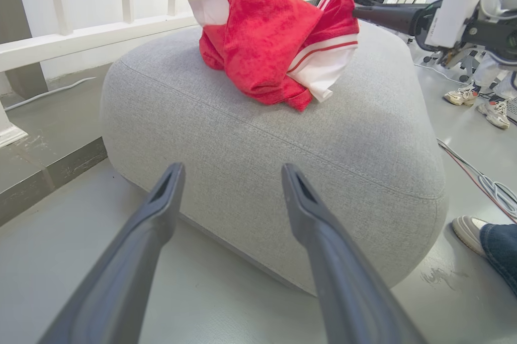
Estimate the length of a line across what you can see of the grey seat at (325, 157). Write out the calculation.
Actual size ≈ 53.6 cm
Edge pixels: (112, 165), (441, 154)
Size in pixels = √((441 - 112)² + (165 - 154)²) = 329 px
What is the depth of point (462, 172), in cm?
94.7
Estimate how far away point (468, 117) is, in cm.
145.8
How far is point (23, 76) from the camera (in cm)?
66.4
